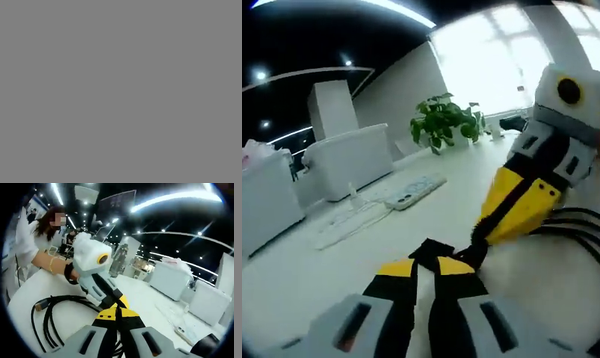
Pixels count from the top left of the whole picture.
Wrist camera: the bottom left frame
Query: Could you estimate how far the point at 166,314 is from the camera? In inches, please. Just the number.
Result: 10
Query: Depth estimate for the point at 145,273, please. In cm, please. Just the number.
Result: 315
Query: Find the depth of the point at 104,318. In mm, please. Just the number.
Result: 71
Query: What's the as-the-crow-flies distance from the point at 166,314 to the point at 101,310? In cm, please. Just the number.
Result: 28
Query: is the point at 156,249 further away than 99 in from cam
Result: Yes
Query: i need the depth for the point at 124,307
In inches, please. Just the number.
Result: 6
